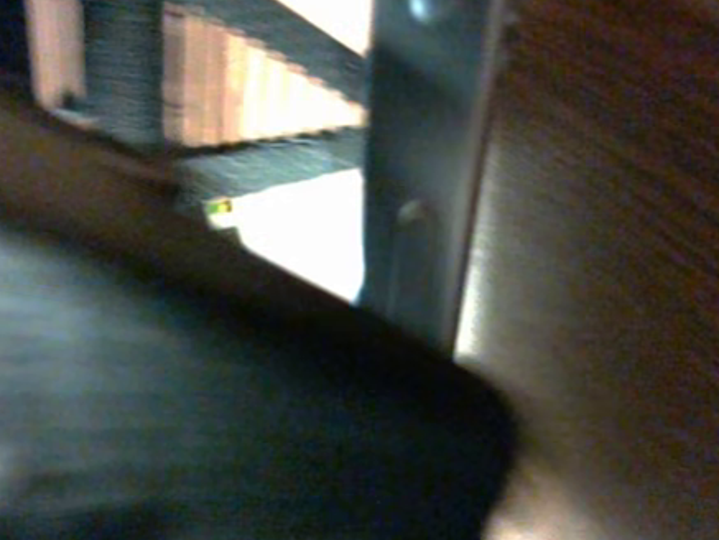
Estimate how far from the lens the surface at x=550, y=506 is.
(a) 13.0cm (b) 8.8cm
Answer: b
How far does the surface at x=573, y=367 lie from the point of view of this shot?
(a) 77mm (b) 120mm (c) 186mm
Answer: a
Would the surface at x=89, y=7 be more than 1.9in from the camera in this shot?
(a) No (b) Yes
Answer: b
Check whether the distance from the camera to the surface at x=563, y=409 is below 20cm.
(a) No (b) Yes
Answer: b
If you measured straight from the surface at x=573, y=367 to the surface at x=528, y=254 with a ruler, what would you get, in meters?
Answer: 0.018m.
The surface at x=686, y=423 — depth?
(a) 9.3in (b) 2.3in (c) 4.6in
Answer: b
